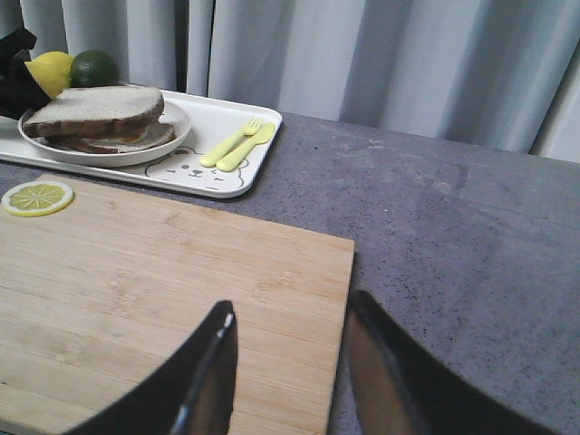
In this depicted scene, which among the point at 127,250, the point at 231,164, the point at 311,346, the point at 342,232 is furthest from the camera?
the point at 231,164

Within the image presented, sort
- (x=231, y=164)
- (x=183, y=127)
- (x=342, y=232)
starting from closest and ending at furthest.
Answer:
(x=342, y=232) < (x=231, y=164) < (x=183, y=127)

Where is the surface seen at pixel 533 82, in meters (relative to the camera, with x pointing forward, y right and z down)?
(0.660, 0.361, -0.182)

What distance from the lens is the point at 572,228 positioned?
1.711 feet

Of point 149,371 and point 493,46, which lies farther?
point 493,46

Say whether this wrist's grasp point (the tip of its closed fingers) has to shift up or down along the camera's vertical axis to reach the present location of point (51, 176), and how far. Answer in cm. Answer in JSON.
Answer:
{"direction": "up", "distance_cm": 6.3}

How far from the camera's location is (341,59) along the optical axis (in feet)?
2.26

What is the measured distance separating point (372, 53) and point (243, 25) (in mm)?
203

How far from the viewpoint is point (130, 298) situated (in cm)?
33.4

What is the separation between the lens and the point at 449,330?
14.31 inches

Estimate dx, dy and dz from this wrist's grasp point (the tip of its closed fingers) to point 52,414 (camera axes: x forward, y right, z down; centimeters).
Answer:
(13.9, -13.7, 8.6)

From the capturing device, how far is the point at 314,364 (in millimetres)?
301

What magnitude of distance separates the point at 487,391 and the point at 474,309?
8.3 centimetres

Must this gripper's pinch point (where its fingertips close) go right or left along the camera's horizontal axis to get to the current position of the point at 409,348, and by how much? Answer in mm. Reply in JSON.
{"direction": "right", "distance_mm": 20}

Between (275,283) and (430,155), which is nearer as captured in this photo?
(275,283)

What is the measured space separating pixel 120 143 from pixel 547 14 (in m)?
0.59

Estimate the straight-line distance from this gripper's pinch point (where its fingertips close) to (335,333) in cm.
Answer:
22.0

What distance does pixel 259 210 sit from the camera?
0.48 m

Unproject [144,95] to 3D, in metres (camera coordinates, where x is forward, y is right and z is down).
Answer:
(0.545, -0.173, -0.136)

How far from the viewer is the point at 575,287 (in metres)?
0.43

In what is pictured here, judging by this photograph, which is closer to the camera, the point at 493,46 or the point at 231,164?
the point at 231,164

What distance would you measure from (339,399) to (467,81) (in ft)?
1.81

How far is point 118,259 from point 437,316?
268mm

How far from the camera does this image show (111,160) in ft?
1.61

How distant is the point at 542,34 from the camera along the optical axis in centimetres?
62.9

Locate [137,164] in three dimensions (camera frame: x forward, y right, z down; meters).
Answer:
(0.524, -0.175, -0.050)

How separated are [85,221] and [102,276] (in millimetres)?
78
